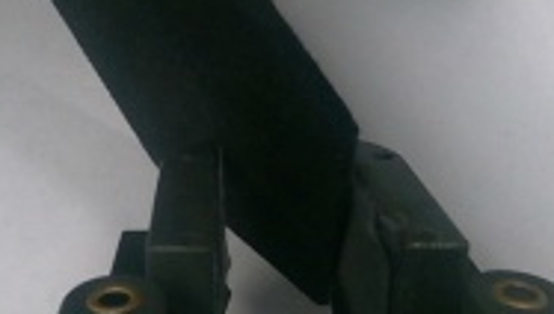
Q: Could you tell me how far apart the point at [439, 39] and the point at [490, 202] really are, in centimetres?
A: 3.8
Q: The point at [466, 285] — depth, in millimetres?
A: 72
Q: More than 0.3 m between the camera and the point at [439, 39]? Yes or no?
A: no
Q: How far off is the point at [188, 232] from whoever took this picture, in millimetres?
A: 73
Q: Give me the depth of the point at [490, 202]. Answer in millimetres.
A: 121
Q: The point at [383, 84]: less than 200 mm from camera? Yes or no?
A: yes
